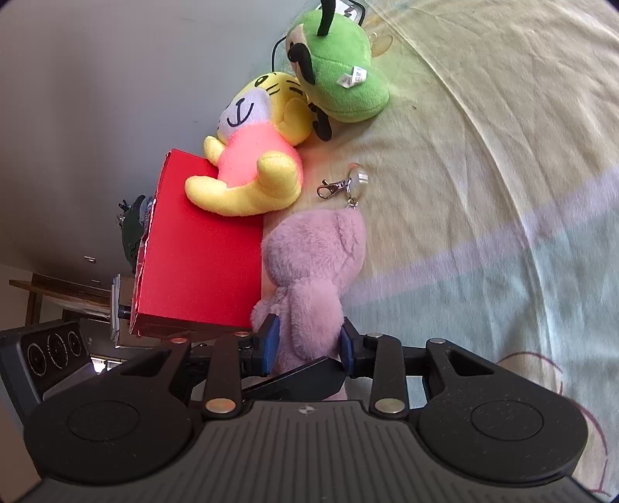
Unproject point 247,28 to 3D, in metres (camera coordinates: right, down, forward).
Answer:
(-0.130, -0.478, 0.474)

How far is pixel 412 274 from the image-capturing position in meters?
0.152

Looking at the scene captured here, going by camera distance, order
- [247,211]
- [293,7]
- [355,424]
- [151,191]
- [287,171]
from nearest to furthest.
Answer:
[355,424], [287,171], [247,211], [293,7], [151,191]

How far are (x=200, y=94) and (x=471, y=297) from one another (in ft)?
2.463

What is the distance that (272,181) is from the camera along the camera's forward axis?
0.231 meters

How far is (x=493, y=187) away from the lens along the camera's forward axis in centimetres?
11.9

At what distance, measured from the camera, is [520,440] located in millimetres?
37

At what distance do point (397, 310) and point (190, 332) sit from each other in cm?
22.4

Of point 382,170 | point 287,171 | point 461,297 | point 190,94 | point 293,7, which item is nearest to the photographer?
point 461,297

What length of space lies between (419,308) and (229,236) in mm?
217

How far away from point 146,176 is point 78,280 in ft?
5.967

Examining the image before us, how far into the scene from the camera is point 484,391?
2.15 inches

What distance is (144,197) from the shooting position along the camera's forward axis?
2.886 ft

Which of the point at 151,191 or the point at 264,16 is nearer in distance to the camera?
the point at 264,16

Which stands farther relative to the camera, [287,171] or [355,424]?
[287,171]

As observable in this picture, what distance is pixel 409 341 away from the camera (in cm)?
14.1

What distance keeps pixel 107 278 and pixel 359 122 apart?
7.777 ft

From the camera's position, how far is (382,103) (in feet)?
0.604

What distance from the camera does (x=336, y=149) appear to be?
0.239m

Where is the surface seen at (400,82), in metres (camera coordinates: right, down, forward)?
(0.071, -0.130, 0.187)

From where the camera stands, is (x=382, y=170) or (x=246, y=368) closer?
(x=246, y=368)

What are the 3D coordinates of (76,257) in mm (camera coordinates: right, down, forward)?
(-1564, 41, 1493)

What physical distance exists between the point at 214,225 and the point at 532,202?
0.914ft
